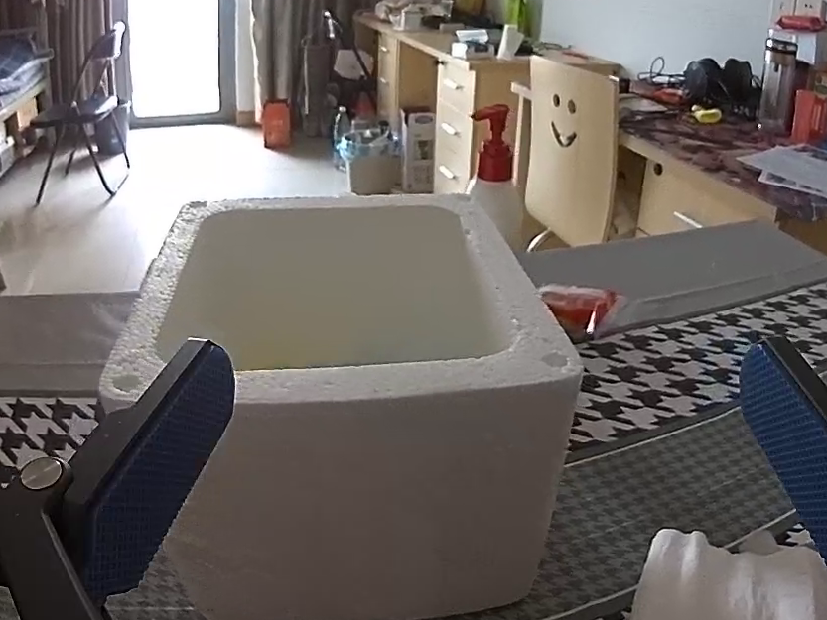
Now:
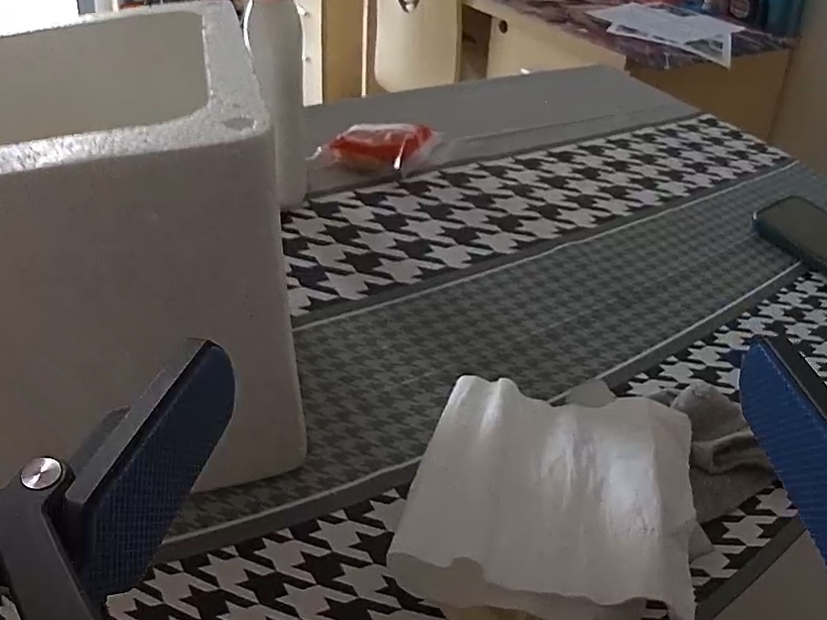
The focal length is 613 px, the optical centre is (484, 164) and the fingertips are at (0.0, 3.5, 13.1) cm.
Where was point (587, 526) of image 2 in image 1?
out of view
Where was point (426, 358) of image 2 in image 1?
[624, 510]
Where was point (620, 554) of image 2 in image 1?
out of view
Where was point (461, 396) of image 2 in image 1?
[663, 545]
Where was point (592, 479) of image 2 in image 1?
[765, 612]
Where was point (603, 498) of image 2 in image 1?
out of view
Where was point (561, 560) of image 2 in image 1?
out of view
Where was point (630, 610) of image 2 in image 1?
out of view
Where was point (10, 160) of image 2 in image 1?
[359, 383]
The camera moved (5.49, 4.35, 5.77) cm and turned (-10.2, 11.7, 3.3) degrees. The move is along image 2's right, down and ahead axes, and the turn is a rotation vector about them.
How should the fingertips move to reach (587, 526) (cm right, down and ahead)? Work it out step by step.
Match in image 1: out of view, so can't triangulate
Depth ≈ 18.3 cm
Right of the camera ≈ 3.5 cm
Down from the camera ≈ 12.5 cm
Offset = (right, down, depth) − fingertips = (3.5, 12.5, 18.3) − (0.0, 3.5, 13.1) = (3.5, 9.0, 5.2) cm
Is that point where the fingertips would close? no
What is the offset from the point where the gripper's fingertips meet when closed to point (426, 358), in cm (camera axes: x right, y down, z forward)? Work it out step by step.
Match in image 1: (624, 510)
Lens distortion: too large to triangulate
Depth ≈ 30.7 cm
Right of the camera ≈ -3.0 cm
Down from the camera ≈ 10.1 cm
Offset = (right, down, depth) − fingertips = (-3.0, 10.1, 30.7) − (0.0, 3.5, 13.1) = (-3.0, 6.6, 17.6) cm
Is that point where the fingertips would close? no
